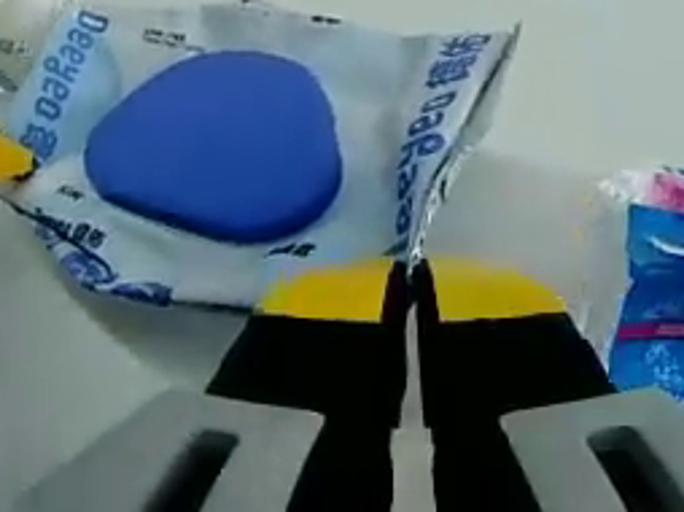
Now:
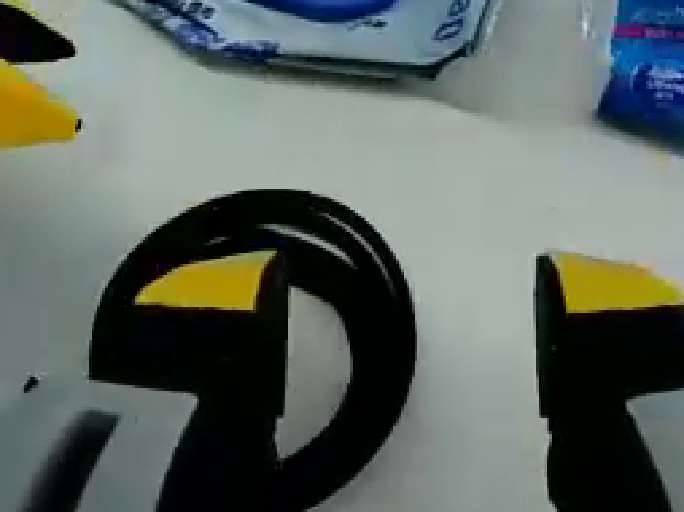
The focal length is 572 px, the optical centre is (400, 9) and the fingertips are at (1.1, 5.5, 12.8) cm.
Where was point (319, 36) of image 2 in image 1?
[231, 270]
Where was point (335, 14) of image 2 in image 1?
[251, 235]
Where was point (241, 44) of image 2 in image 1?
[131, 286]
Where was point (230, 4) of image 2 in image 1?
[126, 223]
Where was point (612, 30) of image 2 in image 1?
[614, 333]
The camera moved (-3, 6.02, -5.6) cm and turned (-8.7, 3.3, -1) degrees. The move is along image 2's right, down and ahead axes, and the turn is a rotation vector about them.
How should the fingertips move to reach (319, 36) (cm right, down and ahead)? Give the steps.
In image 1: (231, 270)
Lens distortion: too large to triangulate
Depth ≈ 24.2 cm
Right of the camera = (x - centre x) · depth / focal length = (319 - 400) · 24.2 / 572 = -3.4 cm
Down from the camera = (y - centre y) · depth / focal length = (36 - 9) · 24.2 / 572 = 1.1 cm
From the fingertips = (right, down, depth) - fingertips = (-3.4, 1.1, 24.2) - (1.1, 5.5, 12.8) = (-4.5, -4.4, 11.4) cm
Would the fingertips close on that exact spot? no
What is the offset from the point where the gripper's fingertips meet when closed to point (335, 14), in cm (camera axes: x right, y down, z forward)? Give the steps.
In image 1: (251, 235)
Lens distortion: too large to triangulate
Depth ≈ 24.7 cm
Right of the camera = (x - centre x) · depth / focal length = (335 - 400) · 24.7 / 572 = -2.8 cm
Down from the camera = (y - centre y) · depth / focal length = (14 - 9) · 24.7 / 572 = 0.2 cm
From the fingertips = (right, down, depth) - fingertips = (-2.8, 0.2, 24.7) - (1.1, 5.5, 12.8) = (-3.9, -5.3, 11.9) cm
Would the fingertips close on that exact spot? no
